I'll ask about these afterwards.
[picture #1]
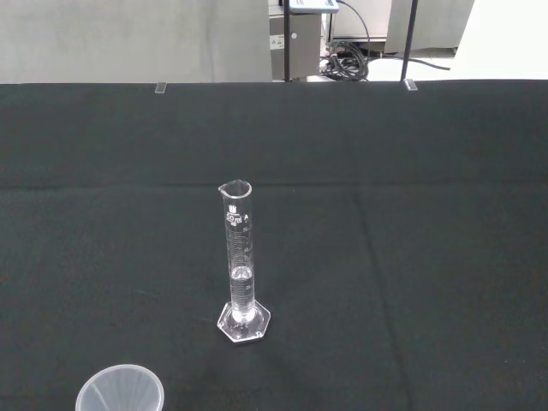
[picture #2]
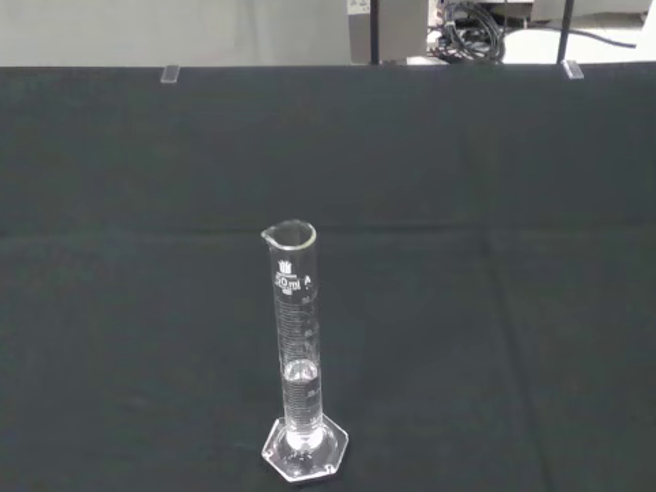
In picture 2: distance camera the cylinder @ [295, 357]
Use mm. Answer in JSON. {"estimate_mm": 521}
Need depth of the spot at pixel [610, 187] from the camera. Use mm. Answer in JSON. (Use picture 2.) {"estimate_mm": 840}
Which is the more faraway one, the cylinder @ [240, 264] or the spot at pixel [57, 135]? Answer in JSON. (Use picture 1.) {"estimate": "spot at pixel [57, 135]"}
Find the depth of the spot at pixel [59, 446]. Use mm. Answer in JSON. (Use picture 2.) {"estimate_mm": 602}
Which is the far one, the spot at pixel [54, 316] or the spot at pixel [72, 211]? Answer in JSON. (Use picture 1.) {"estimate": "spot at pixel [72, 211]"}
